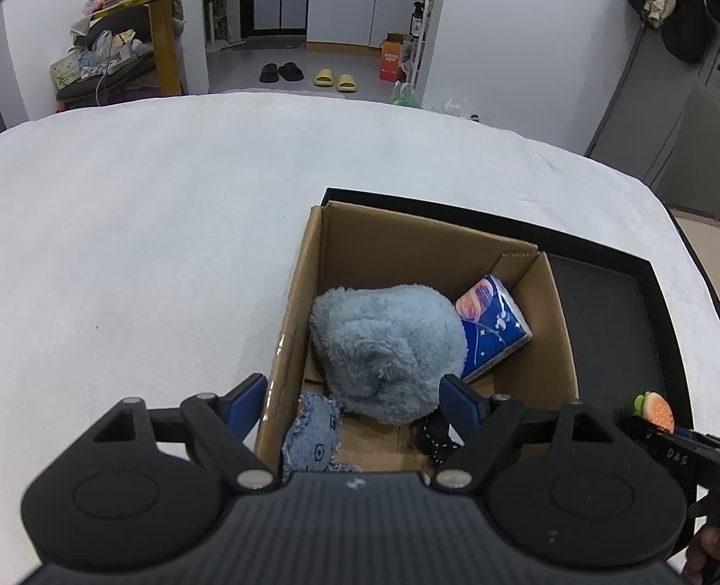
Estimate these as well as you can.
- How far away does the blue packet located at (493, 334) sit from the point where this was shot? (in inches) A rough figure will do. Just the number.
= 8
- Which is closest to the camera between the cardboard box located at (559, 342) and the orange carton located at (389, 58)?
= cardboard box
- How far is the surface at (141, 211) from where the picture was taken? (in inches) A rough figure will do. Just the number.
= 13
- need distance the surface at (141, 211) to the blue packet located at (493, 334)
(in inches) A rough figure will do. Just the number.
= 15
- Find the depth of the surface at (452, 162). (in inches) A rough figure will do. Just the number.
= 18
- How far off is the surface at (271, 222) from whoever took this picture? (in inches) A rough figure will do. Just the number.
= 13
